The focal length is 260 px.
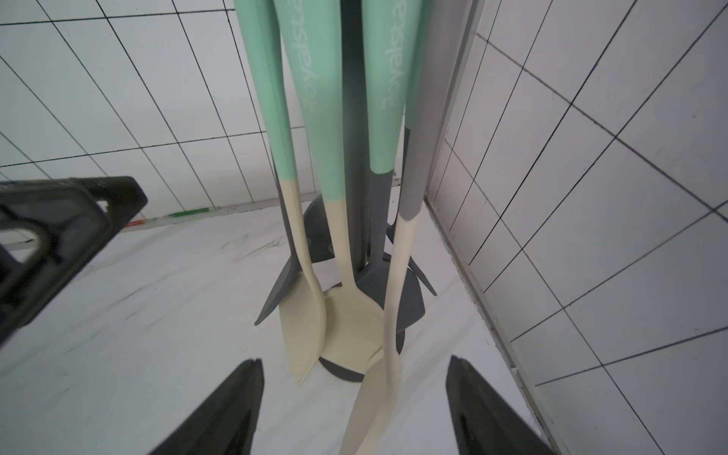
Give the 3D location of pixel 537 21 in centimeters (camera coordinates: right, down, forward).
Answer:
(20.1, -21.0, 27.7)

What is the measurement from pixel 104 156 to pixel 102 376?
0.310 m

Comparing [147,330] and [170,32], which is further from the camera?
[147,330]

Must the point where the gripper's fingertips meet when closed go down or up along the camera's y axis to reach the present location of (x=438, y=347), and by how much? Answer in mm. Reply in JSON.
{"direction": "down", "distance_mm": 108}

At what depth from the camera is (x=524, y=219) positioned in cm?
34.3

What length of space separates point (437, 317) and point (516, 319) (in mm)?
124

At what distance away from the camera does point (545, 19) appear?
0.878ft

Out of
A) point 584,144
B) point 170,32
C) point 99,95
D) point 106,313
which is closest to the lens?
point 584,144

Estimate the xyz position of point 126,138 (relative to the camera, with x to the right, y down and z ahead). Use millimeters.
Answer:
(-359, -131, 400)

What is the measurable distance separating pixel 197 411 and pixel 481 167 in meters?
0.443

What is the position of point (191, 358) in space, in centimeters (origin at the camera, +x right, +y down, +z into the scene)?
(-22.7, 17.2, 35.6)

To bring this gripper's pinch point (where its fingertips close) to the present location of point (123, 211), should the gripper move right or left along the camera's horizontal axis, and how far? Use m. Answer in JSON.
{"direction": "left", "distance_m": 0.116}

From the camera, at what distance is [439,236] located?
471mm

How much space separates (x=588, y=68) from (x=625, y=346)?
24.8 cm

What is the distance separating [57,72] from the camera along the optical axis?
324 millimetres

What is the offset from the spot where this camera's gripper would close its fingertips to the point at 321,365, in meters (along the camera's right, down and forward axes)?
(-0.045, 0.127, 0.255)

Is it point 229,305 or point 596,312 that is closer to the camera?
point 596,312

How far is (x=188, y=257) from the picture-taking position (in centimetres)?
45.2

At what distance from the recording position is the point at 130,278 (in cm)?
43.0

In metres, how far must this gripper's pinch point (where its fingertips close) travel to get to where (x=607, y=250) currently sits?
0.289

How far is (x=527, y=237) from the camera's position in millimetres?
342

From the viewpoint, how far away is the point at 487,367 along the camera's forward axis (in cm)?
34.4

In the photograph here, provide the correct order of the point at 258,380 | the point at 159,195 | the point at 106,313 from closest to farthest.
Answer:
the point at 258,380
the point at 106,313
the point at 159,195

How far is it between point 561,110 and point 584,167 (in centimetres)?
6.1

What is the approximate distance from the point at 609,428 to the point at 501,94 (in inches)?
15.09

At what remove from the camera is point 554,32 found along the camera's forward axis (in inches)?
10.23
